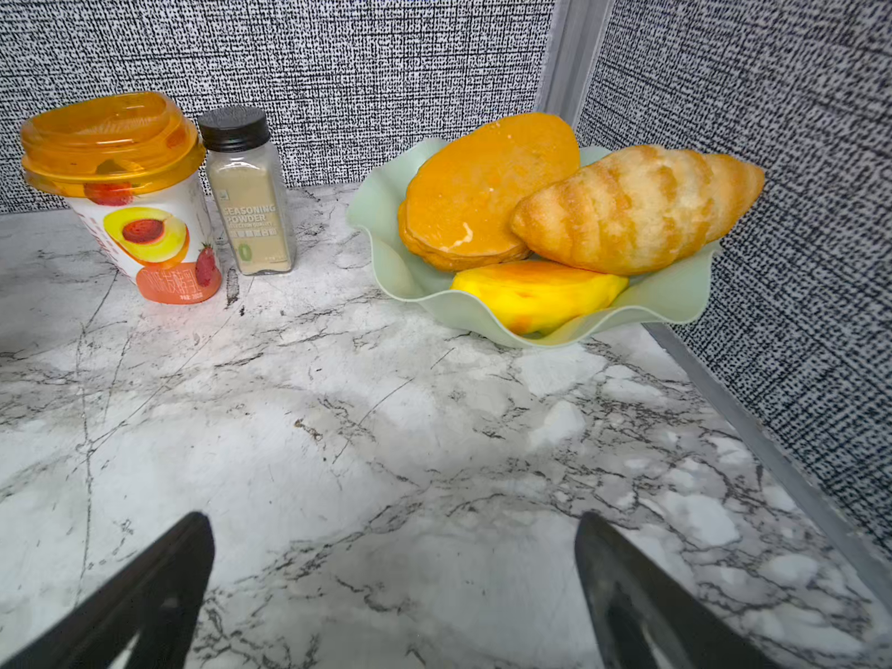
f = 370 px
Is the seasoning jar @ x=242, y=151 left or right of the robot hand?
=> Left.
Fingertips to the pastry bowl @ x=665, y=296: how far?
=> 19.7 cm.
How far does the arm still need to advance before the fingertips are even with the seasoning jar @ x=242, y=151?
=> 20.3 cm.
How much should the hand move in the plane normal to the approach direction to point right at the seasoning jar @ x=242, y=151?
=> 10.2 cm to the left, then 7.3 cm up.
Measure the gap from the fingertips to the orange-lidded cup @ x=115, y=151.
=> 23.7 cm.
